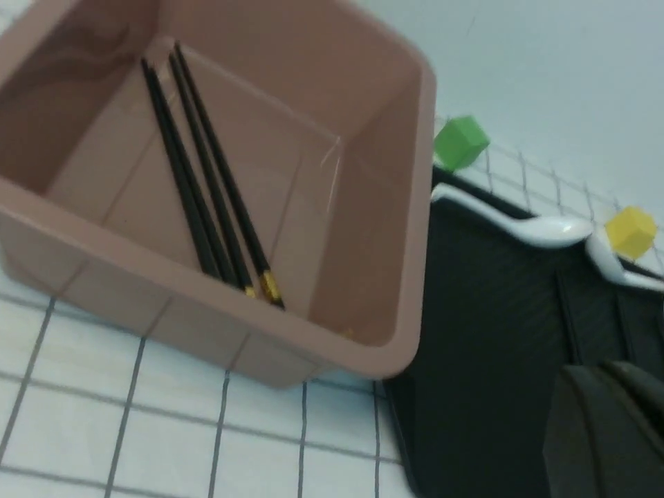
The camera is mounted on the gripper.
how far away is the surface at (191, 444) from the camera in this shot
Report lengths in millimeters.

314 millimeters

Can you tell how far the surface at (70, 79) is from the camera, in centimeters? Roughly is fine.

34 centimeters

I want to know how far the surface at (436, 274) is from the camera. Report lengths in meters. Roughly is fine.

0.48 meters

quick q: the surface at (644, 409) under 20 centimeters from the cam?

yes

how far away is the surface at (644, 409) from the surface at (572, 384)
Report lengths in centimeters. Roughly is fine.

1 centimeter

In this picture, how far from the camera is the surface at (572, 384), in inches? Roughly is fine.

4 inches

